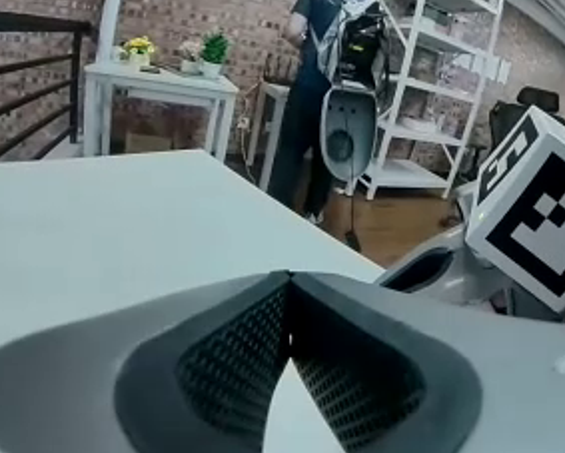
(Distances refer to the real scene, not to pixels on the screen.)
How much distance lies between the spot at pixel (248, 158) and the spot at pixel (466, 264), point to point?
2.389 meters
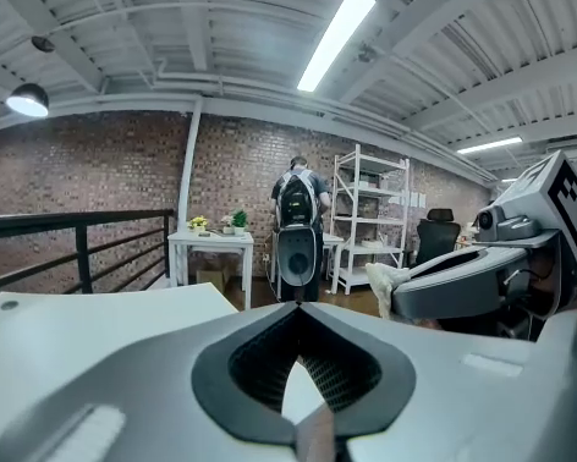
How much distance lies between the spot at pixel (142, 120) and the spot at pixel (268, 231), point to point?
2.414 meters
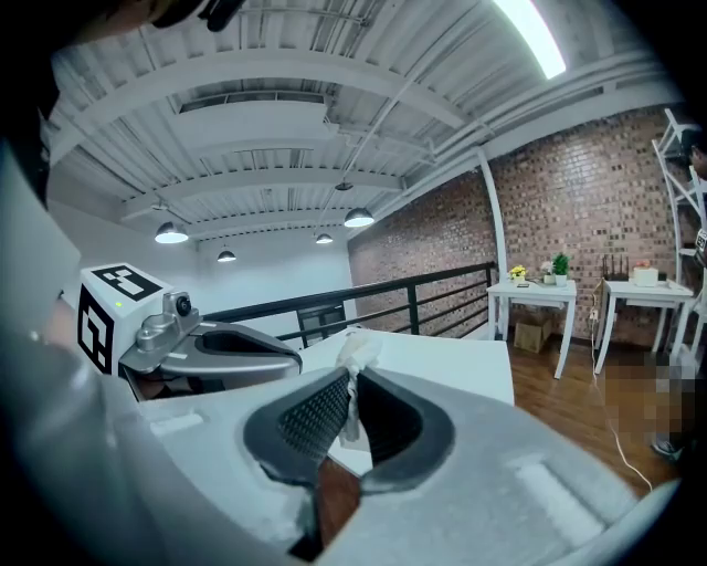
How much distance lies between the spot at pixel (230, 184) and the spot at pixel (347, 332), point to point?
2.737 meters
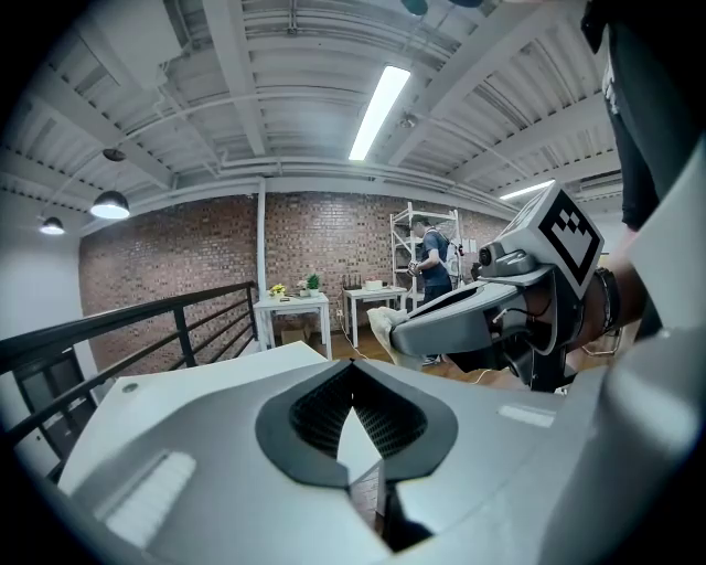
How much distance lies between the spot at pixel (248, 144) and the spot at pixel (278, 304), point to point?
2.247 meters
